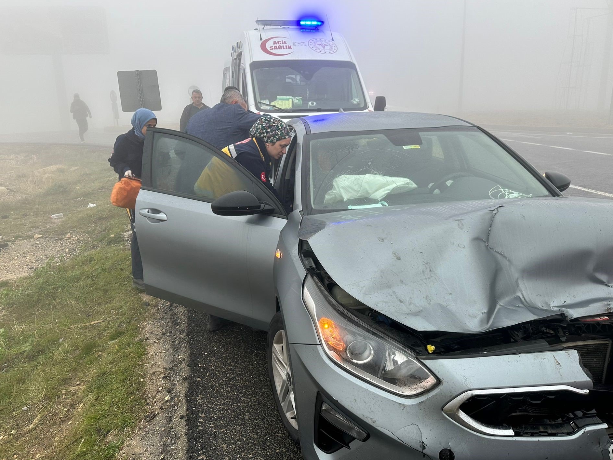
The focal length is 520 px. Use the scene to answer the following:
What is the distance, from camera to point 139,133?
513 centimetres

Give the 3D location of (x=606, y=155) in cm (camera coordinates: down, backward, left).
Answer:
(-163, -1132, -656)

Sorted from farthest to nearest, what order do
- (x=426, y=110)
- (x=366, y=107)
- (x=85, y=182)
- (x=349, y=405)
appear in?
(x=426, y=110)
(x=85, y=182)
(x=366, y=107)
(x=349, y=405)

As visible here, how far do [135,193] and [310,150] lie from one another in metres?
1.90

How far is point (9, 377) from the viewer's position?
3.70 m

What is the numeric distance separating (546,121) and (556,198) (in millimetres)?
27417

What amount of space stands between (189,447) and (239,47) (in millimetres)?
8392

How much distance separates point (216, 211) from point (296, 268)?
0.79 m

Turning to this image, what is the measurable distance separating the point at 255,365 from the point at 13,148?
77.8 ft

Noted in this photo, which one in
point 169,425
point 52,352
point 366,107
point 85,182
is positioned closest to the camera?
point 169,425

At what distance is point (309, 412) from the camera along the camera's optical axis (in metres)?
1.97

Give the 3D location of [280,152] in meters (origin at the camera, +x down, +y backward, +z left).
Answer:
(-0.59, -3.96, 0.20)

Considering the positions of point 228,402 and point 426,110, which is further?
point 426,110

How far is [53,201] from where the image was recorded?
11.5 m

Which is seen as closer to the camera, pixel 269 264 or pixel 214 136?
pixel 269 264

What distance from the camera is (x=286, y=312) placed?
2.29m

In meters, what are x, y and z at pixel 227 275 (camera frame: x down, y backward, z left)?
(0.28, -3.17, 0.48)

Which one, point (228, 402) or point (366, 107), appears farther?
point (366, 107)

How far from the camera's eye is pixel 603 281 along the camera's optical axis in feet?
6.22

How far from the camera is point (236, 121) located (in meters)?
5.72

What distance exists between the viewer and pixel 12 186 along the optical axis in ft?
44.1

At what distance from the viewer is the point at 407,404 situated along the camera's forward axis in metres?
1.68

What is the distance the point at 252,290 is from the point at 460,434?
5.43 ft
